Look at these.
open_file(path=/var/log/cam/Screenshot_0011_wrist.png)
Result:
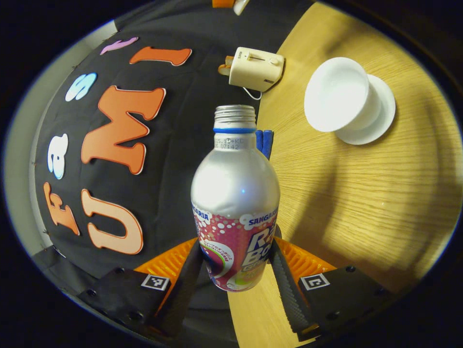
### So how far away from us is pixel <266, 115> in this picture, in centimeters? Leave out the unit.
44.2

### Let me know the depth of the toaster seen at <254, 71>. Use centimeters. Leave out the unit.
33.8

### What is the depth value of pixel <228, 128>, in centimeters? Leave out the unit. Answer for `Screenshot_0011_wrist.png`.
8.5

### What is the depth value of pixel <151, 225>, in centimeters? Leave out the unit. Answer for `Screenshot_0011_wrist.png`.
43.4

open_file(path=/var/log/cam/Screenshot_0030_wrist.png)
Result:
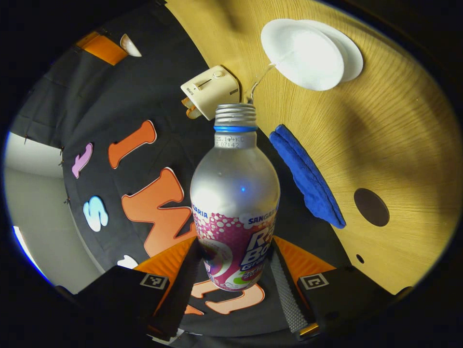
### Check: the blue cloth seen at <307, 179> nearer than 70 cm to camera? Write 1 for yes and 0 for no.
1

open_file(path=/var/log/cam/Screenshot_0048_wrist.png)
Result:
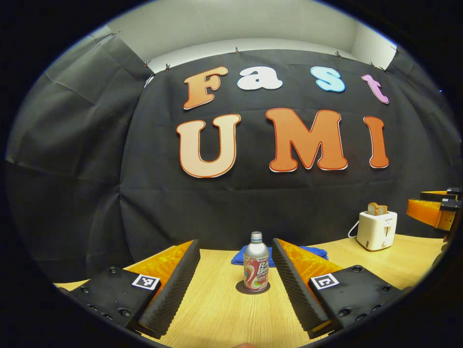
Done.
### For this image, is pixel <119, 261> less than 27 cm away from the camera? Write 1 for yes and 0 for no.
0

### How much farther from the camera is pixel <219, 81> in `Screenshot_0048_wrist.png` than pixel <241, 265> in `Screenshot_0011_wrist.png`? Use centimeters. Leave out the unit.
68.1

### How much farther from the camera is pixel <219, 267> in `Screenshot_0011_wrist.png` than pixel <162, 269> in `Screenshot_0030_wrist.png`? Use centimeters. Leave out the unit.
2.8

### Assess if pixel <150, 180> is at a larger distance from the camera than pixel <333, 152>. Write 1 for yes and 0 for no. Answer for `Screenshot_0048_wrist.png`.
1

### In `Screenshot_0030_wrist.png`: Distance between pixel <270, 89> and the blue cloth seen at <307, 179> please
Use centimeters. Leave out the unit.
24.8

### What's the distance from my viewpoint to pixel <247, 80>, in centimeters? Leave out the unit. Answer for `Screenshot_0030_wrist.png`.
30.8

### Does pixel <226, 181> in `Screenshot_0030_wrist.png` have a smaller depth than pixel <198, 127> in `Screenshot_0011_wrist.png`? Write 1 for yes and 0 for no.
1

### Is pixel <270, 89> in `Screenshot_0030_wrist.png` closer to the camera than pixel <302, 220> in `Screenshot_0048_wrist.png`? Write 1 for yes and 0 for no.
1

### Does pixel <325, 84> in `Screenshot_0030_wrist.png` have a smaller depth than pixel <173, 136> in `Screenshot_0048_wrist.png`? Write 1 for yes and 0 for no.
1

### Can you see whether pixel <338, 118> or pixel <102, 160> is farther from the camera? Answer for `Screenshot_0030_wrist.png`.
pixel <102, 160>

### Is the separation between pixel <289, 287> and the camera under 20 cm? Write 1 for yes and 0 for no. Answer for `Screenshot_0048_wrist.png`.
1

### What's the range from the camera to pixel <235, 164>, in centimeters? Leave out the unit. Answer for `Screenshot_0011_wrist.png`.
8.4

